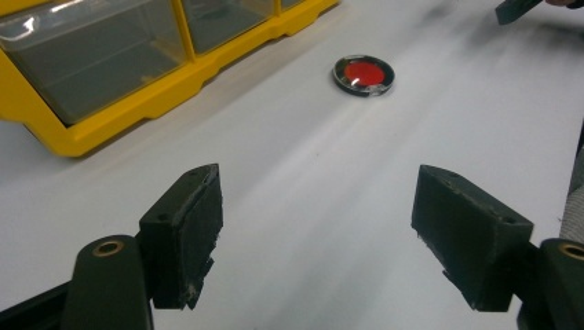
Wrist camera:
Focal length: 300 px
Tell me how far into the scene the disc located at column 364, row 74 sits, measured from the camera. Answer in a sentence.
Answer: It's roughly 29.9 cm from the lens.
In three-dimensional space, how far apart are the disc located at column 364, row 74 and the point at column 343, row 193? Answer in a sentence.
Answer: They're about 14.0 cm apart.
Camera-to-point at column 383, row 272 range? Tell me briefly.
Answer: Looks like 18.5 cm.
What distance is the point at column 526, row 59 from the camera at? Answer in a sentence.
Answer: The camera is 33.6 cm from the point at column 526, row 59.
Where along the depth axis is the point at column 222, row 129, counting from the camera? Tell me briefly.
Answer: Estimated at 26.0 cm.
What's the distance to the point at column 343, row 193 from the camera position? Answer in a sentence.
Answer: Its depth is about 22.1 cm.
